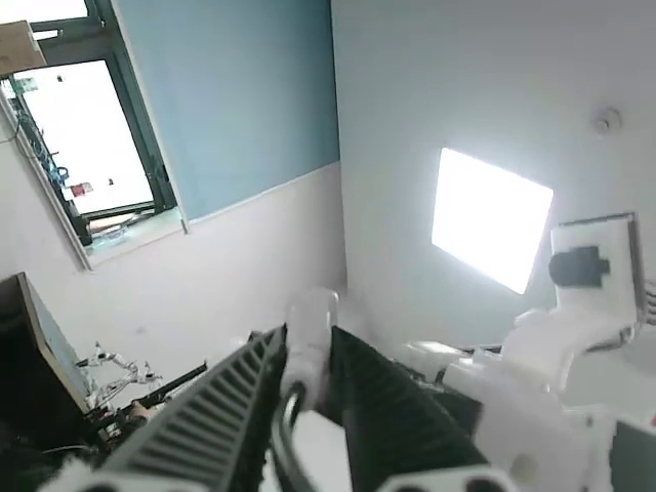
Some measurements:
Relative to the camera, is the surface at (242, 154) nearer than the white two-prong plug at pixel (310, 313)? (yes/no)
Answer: No.
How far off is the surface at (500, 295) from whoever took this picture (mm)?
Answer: 2117 millimeters.
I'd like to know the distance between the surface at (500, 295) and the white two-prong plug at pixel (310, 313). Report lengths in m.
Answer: 2.153 meters.
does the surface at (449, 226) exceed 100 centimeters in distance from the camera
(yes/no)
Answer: Yes.
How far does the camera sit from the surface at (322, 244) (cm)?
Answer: 294.9 centimeters.
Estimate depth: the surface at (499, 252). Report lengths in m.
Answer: 1.907 meters.
